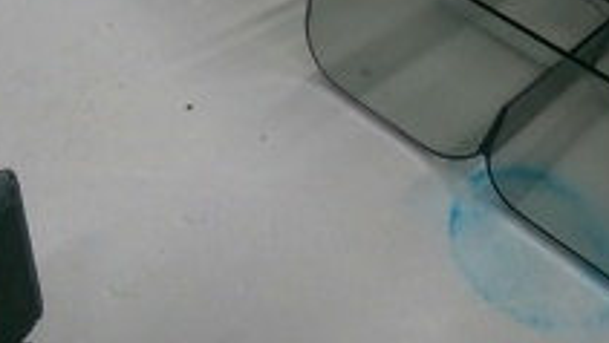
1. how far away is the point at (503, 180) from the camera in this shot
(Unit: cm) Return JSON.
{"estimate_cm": 16.4}
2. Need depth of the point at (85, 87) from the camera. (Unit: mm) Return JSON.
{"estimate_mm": 166}
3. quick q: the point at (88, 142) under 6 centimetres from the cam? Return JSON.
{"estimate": false}
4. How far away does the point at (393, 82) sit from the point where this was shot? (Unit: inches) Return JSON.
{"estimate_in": 6.5}
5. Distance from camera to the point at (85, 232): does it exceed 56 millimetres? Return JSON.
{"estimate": true}
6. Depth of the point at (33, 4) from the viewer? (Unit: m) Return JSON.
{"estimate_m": 0.187}
